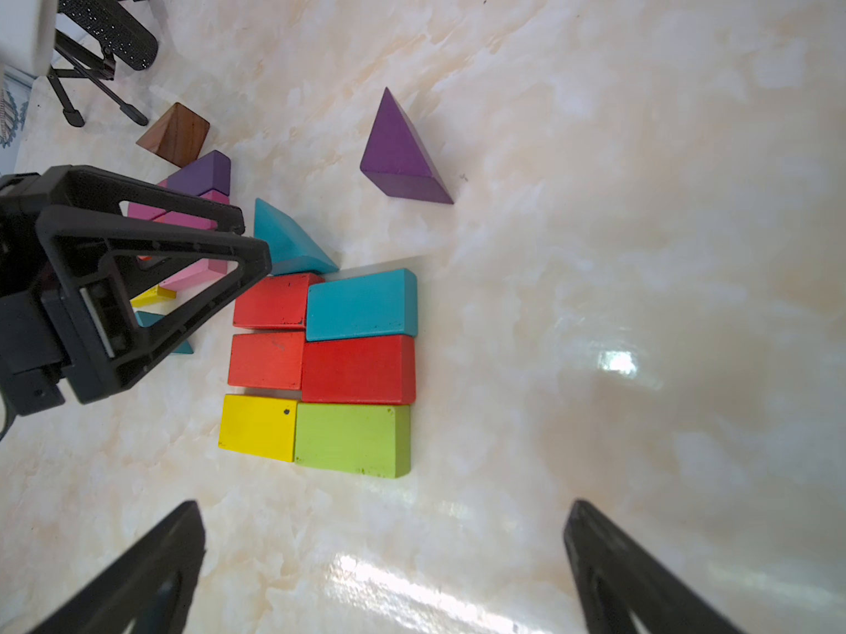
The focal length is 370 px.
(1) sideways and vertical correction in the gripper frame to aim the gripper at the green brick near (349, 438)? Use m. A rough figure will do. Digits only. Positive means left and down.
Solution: (+0.02, +0.04)
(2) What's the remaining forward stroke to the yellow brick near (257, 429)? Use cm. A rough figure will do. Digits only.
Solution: 10
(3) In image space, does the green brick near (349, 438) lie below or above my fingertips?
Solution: above
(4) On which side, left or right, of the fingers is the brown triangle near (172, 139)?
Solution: left
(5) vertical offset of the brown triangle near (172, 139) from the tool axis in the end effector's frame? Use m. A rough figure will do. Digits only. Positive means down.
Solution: -0.07
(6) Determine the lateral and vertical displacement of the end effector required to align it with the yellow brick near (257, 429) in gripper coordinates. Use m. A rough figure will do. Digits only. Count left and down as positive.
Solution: (+0.07, +0.06)
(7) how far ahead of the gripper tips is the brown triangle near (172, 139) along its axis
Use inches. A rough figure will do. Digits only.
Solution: 10
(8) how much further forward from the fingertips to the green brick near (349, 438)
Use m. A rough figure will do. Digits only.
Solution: 0.07
